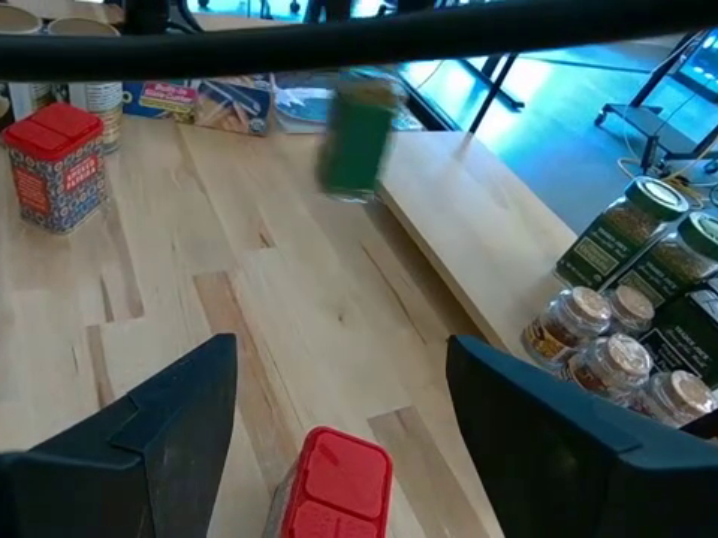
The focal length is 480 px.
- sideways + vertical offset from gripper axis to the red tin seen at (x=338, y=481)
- right: 0.3 inches, down: 4.8 inches
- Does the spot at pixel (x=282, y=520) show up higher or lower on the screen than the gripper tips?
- lower
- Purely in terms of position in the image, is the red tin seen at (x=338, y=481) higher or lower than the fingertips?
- lower
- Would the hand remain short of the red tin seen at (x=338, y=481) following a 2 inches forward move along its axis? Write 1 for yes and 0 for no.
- 1
